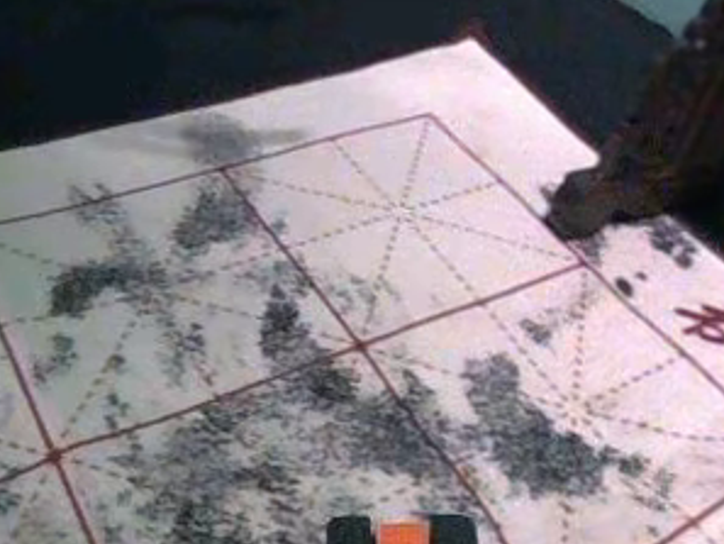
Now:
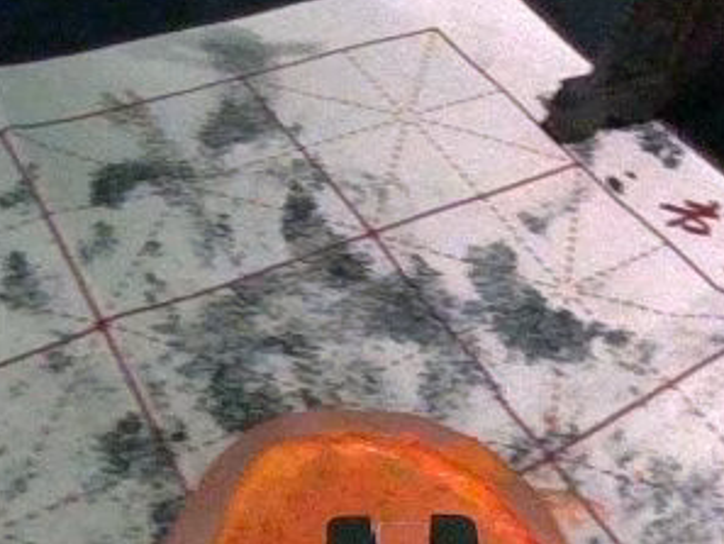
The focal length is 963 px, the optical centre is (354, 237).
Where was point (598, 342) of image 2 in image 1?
[610, 472]
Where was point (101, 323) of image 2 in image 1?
[53, 454]
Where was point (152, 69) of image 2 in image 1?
[124, 159]
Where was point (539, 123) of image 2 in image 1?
[542, 218]
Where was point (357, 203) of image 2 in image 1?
[343, 311]
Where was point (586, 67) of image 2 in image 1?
[592, 157]
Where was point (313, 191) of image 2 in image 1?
[295, 297]
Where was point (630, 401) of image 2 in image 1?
[648, 543]
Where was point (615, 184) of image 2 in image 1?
[625, 286]
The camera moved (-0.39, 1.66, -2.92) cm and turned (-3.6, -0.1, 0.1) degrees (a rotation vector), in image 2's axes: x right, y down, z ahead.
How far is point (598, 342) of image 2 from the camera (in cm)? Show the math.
In image 1: (610, 472)
Lens distortion: small
Corrected for the turn = (610, 472) rotated by (3.6, 0.1, -0.1) degrees = (609, 408)
Disparity in y = 408 - 342 = 66 px
Pixels from centre = 408 - 237 = 171 px
Depth = (focal length * move down - pixels from centre * move ahead) / disparity = (963 * 1.66 - 171 * (-2.92)) / 66 = (1598.58 - (-499.32)) / 66 = 2097.9 / 66 = 31.8 cm
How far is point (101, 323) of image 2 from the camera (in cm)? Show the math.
In image 1: (53, 454)
Lens distortion: small
Corrected for the turn = (53, 454) rotated by (3.6, 0.1, -0.1) degrees = (59, 392)
Disparity in y = 392 - 323 = 69 px
Pixels from centre = 392 - 237 = 155 px
Depth = (focal length * move down - pixels from centre * move ahead) / disparity = (963 * 1.66 - 155 * (-2.92)) / 69 = (1598.58 - (-452.6)) / 69 = 2051.18 / 69 = 29.7 cm
